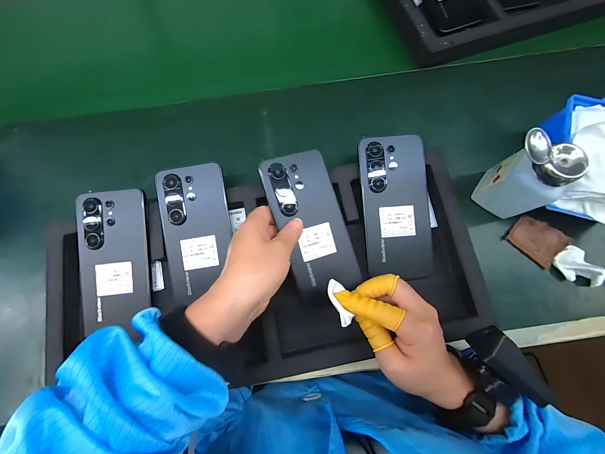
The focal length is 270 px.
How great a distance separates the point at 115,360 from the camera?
7.63 inches

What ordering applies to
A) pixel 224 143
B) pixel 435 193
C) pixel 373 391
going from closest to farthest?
pixel 373 391 → pixel 435 193 → pixel 224 143

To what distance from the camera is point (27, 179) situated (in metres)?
0.36

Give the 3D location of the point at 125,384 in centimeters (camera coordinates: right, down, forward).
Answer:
(-12.1, 10.7, 18.3)

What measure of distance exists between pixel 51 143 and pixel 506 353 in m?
0.58

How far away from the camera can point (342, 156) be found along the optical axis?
1.223ft

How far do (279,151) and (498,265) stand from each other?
312 mm

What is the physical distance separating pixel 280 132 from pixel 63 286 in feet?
1.06

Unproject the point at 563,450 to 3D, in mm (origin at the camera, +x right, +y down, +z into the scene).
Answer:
(223, 191, 230)

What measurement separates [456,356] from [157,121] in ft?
1.55

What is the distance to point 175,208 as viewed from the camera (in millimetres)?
309

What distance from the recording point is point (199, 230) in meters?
0.31

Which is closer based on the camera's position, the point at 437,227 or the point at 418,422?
the point at 418,422

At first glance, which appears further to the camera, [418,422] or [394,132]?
[394,132]

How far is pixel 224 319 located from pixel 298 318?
0.417ft

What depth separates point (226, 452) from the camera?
0.972 feet

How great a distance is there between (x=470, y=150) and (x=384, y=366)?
1.009 ft

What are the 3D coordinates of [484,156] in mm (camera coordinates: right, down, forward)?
(247, -96, 365)

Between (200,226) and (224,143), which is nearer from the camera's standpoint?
(200,226)

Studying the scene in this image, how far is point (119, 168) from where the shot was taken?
0.37m

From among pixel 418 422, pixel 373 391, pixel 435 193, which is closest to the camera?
pixel 418 422

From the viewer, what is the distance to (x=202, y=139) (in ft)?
1.25

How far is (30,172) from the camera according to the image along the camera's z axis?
0.37 m
